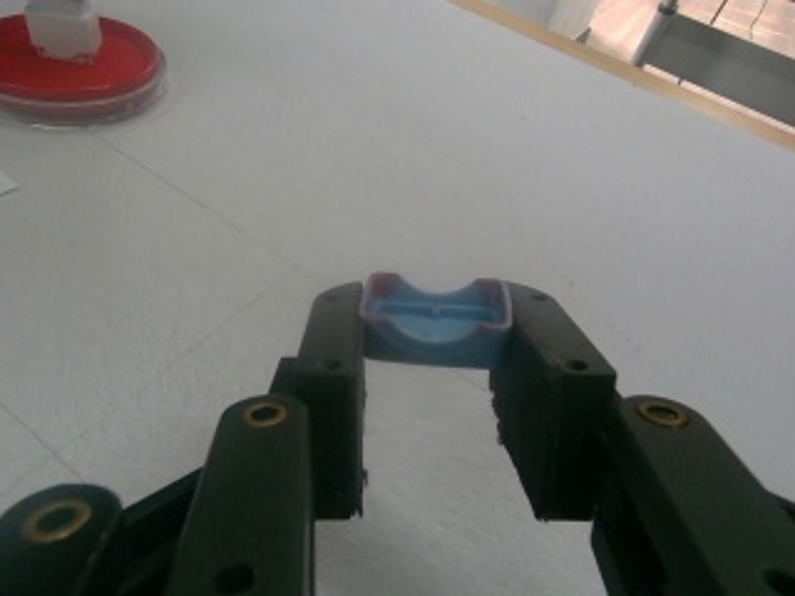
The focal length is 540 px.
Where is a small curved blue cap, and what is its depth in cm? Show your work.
Position in the image: (436, 321)
Opposite edges: (360, 317), (509, 325)
Apparent size = sqrt((509 - 360)**2 + (325 - 317)**2) = 149 px
Actual size ~ 2.2 cm
Depth = focal length * actual size / apparent size = 540 * 2.2 / 149 = 8.0 cm
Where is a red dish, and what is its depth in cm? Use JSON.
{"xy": [55, 68], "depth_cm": 22.5}
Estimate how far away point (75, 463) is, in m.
0.133
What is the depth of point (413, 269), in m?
0.204
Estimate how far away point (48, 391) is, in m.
0.144
